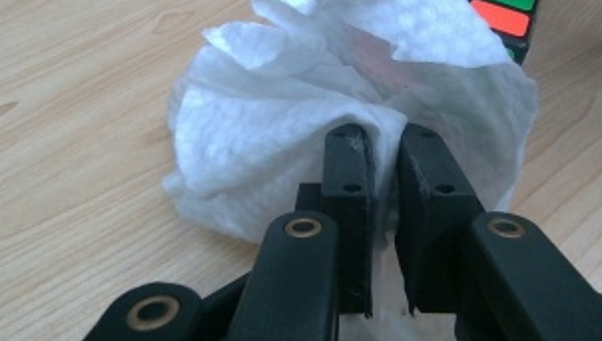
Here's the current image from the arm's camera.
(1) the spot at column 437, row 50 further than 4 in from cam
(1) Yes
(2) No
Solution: 2
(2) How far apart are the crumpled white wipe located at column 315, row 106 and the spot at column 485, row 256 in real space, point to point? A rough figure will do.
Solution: 2 in
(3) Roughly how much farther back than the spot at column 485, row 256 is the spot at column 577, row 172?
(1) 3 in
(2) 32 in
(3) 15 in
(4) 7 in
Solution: 1
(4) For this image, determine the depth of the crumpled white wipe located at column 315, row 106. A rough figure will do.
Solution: 4 in
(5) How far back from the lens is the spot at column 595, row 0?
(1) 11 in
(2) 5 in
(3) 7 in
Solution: 3
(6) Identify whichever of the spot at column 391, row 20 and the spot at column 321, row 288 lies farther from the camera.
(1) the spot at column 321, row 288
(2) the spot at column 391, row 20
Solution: 2
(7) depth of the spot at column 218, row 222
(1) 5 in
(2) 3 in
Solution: 1
